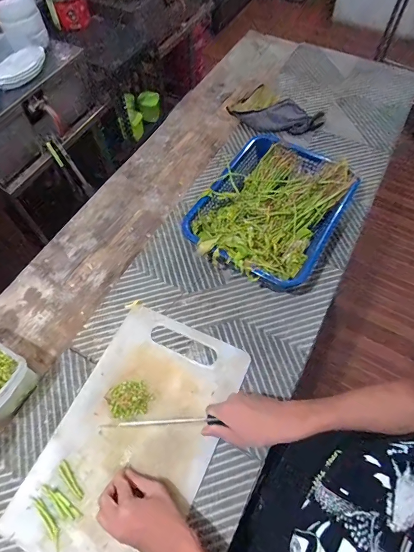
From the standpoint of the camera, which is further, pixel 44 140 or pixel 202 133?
pixel 44 140

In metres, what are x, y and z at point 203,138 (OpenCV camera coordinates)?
(-0.009, -0.369, 0.913)

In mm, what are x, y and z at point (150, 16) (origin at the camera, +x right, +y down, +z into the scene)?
(-239, -1097, 1439)

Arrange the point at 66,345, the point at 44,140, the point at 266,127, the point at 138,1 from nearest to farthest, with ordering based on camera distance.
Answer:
the point at 66,345 → the point at 266,127 → the point at 44,140 → the point at 138,1

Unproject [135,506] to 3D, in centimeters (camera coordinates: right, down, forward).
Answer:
(-9.6, 30.9, 46.0)

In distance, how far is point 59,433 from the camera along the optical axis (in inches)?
21.81

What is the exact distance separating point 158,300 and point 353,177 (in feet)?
1.591

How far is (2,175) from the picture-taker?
1150mm

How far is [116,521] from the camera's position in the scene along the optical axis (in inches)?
17.98

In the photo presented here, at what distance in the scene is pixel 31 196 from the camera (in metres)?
1.318

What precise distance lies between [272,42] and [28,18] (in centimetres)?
82.8

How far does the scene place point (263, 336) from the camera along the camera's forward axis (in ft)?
2.116

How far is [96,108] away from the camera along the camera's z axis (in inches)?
54.64

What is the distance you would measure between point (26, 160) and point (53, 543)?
1128 millimetres

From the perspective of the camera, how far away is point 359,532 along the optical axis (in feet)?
1.164

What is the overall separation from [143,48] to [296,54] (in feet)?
2.464

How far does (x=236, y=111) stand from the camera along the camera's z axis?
93.3 cm

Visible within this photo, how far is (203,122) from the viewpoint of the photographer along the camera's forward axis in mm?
937

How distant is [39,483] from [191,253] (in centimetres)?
47.6

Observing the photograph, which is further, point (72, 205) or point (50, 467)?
point (72, 205)

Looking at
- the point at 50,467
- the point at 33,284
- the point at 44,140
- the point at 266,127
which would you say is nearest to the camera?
the point at 50,467

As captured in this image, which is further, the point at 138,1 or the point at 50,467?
the point at 138,1

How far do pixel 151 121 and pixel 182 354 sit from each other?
1329 mm
